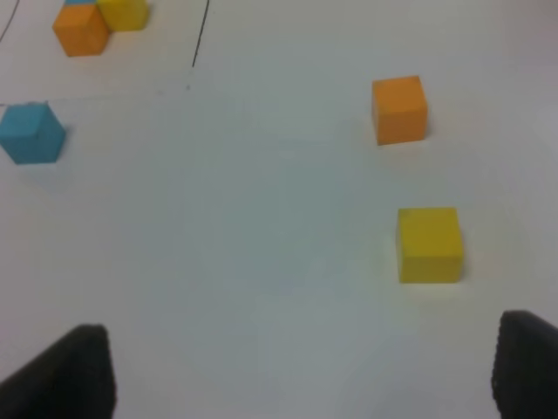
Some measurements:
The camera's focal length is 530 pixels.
Question: Work out which of the surface at (264, 89) and the surface at (410, 358) is closer to the camera.
A) the surface at (410, 358)
B) the surface at (264, 89)
Answer: A

